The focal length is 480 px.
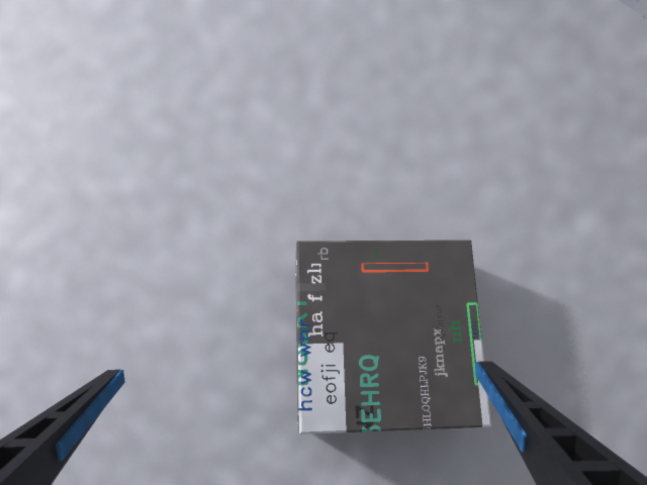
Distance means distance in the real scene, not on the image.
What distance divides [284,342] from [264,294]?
21 mm

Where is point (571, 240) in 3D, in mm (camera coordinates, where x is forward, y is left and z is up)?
(210, -108, 1)

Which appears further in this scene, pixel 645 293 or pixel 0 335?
pixel 645 293

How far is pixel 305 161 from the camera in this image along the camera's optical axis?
8.29 inches

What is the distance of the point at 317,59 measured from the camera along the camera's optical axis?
224 mm

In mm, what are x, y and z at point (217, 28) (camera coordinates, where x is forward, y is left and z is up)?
(224, 49, 99)

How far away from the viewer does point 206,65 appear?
0.718 ft

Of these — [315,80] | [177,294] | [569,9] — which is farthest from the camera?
[569,9]

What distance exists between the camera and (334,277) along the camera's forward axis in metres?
0.171

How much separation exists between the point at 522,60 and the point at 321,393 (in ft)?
0.600

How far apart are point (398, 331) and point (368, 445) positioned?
0.049 m

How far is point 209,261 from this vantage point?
0.644 ft

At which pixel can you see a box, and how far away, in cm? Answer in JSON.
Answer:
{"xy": [387, 336], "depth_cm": 16.7}

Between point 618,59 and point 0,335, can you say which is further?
point 618,59

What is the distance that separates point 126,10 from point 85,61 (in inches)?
1.24

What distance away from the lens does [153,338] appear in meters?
0.187

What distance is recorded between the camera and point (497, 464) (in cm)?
18.5

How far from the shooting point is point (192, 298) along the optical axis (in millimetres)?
192
